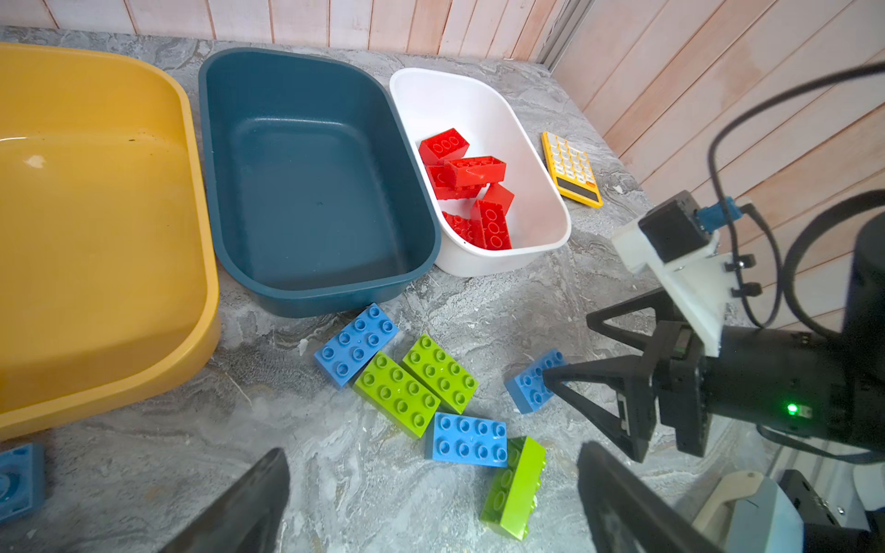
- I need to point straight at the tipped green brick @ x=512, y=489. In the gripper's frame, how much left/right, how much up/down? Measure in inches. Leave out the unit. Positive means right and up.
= [2.3, -5.5]
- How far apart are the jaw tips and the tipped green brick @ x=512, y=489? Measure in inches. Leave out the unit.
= 6.7
